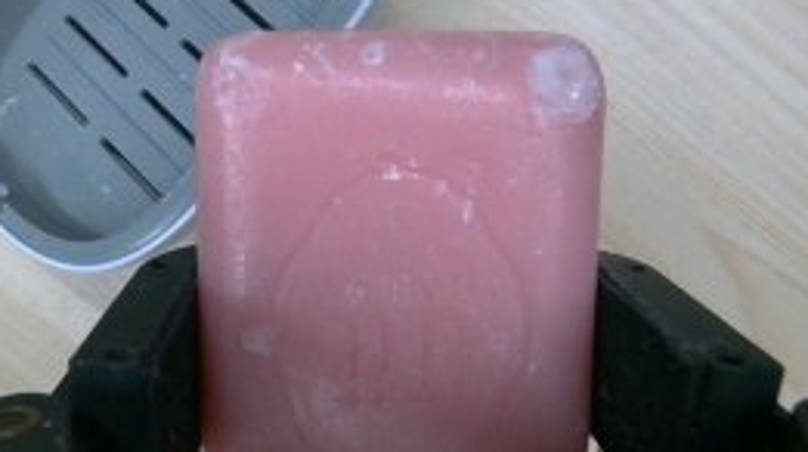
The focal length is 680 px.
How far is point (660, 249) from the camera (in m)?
0.21
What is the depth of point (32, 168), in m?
0.18
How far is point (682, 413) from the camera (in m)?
0.07
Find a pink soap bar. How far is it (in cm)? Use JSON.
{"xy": [400, 147], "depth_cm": 7.9}
